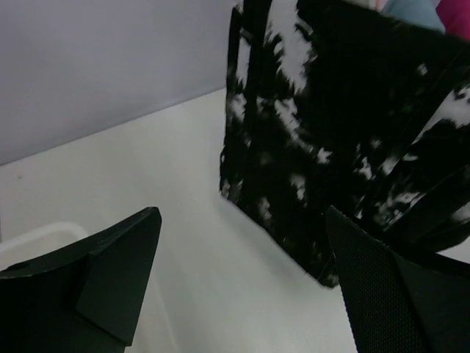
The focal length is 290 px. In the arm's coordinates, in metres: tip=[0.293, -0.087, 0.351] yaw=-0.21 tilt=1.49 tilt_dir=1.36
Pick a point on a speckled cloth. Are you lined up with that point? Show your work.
Speckled cloth: at (330, 132)
Where the gripper would land if lowered straight down: (247, 321)
Offset right in the image ≈ 0.077 m
Offset up in the image ≈ 0.106 m
Image right, in the arm's axes = (cos(yaw), sin(yaw)) = (cos(-0.21), sin(-0.21)) = (0.978, -0.208)
Image up, in the arm's axes = (-sin(yaw), cos(yaw)) = (0.208, 0.978)
Move = offset right × image right + offset up × image up = 0.077 × (0.978, -0.208) + 0.106 × (0.208, 0.978) = (0.097, 0.088) m
New position = tip + move = (0.293, -0.087) + (0.097, 0.088) = (0.390, 0.001) m
Distance to move = √(0.097² + 0.088²) = 0.131 m
Lined up (within 0.02 m)? 0.131 ≥ 0.02, so no
